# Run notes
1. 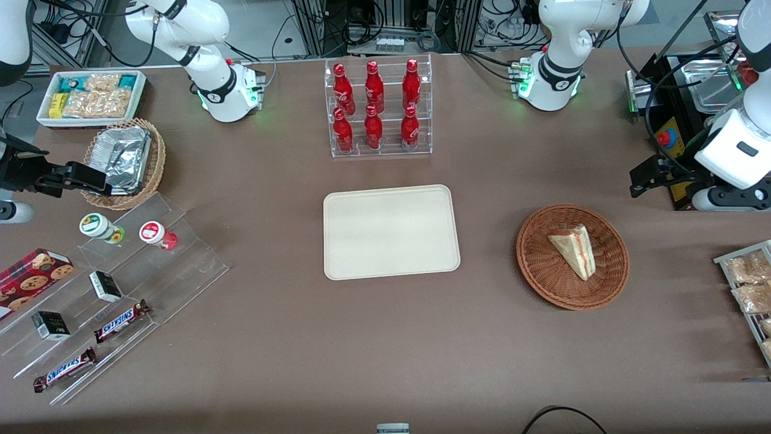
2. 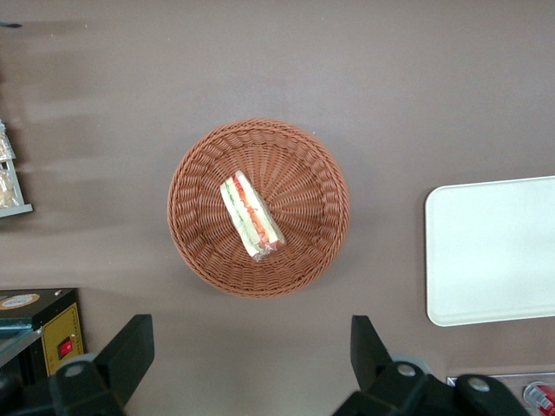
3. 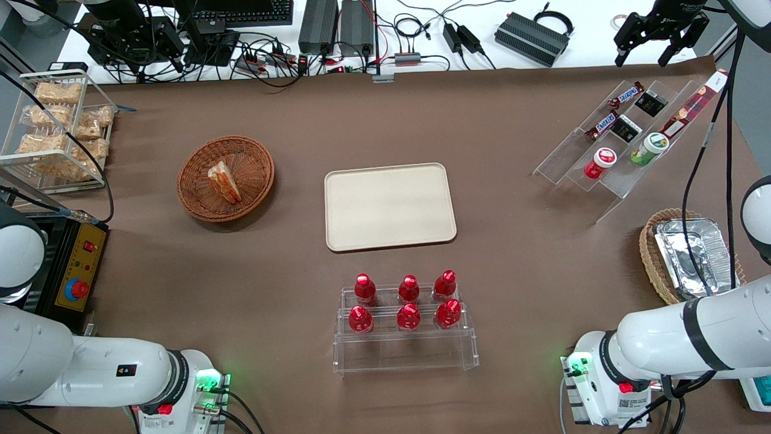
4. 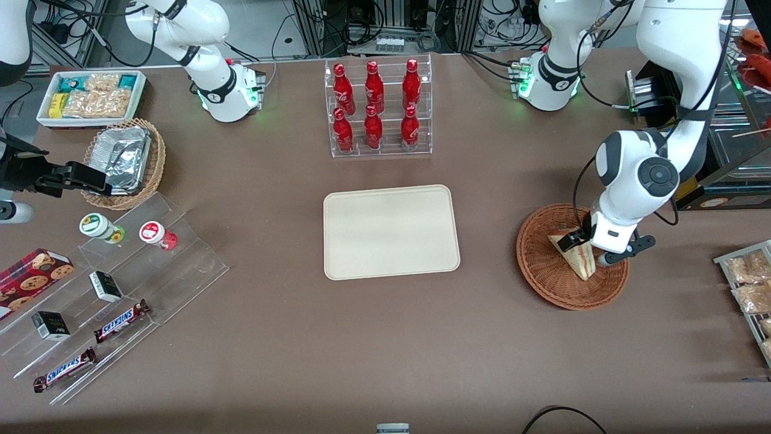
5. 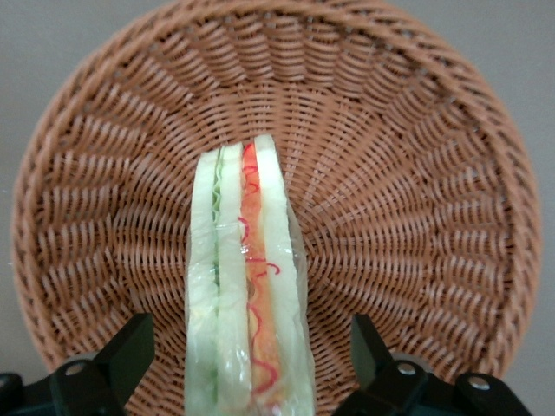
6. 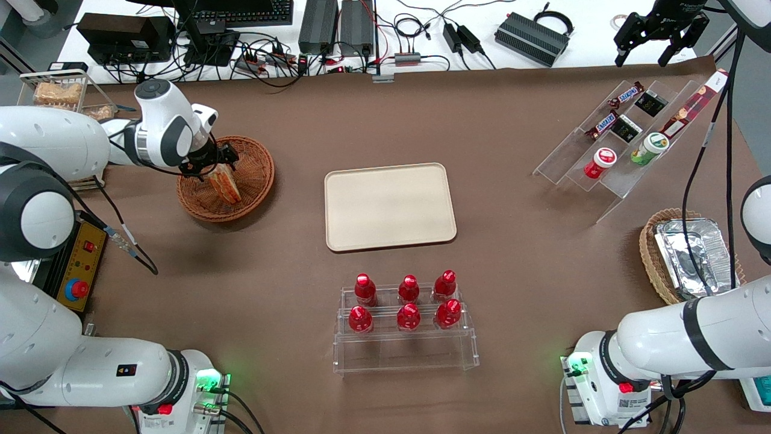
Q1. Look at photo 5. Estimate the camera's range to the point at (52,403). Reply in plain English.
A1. 0.094 m from the camera.

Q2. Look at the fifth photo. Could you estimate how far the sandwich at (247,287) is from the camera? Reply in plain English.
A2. Approximately 0.142 m.

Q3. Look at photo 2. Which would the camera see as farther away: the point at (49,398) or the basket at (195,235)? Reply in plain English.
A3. The basket at (195,235).

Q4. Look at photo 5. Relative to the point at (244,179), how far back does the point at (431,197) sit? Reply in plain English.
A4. Something like 0.049 m.

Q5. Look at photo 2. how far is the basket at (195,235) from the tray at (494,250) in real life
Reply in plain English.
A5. 0.538 m or so.

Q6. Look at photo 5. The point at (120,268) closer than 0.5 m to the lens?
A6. Yes.

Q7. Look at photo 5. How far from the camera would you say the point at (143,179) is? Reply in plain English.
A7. Close to 0.221 m.

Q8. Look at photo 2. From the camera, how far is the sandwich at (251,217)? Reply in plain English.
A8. Its depth is about 0.502 m.

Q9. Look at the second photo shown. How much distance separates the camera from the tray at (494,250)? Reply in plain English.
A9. I'd say 0.608 m.

